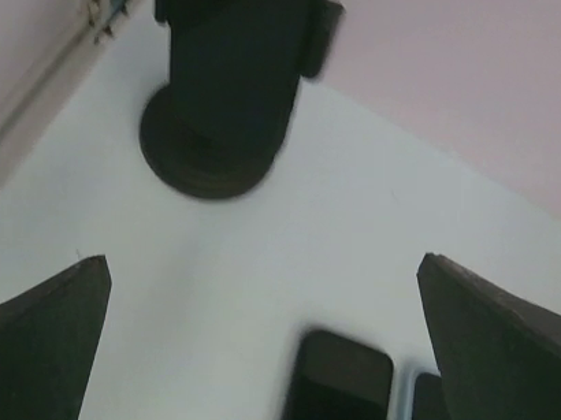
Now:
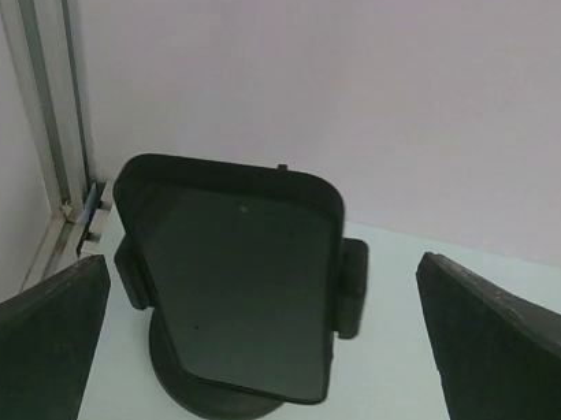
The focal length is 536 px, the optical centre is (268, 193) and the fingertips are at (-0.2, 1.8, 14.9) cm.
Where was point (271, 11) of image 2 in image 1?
out of view
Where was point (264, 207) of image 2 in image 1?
out of view
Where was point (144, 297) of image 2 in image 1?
[165, 8]
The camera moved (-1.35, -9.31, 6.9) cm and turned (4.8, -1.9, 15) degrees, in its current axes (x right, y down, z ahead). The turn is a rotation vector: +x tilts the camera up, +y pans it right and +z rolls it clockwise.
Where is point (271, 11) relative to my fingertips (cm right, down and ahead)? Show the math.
In image 1: out of view, so can't triangulate
Depth ~ 28.2 cm
Right of the camera = (x - centre x) * depth / focal length = (271 - 268) * 28.2 / 536 = 0.2 cm
Down from the camera = (y - centre y) * depth / focal length = (11 - 193) * 28.2 / 536 = -9.6 cm
Offset = (right, down, depth) - fingertips = (0.2, -9.6, 28.2) - (-0.2, 1.8, 14.9) = (0.4, -11.4, 13.3) cm
Between the fingers? no
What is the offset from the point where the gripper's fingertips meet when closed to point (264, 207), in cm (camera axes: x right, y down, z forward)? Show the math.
In image 1: out of view, so can't triangulate
Depth ~ 15.6 cm
Right of the camera = (x - centre x) * depth / focal length = (264 - 268) * 15.6 / 536 = -0.1 cm
Down from the camera = (y - centre y) * depth / focal length = (207 - 193) * 15.6 / 536 = 0.4 cm
Offset = (right, down, depth) - fingertips = (-0.1, 0.4, 15.6) - (-0.2, 1.8, 14.9) = (0.1, -1.4, 0.7) cm
Between the fingers? maybe
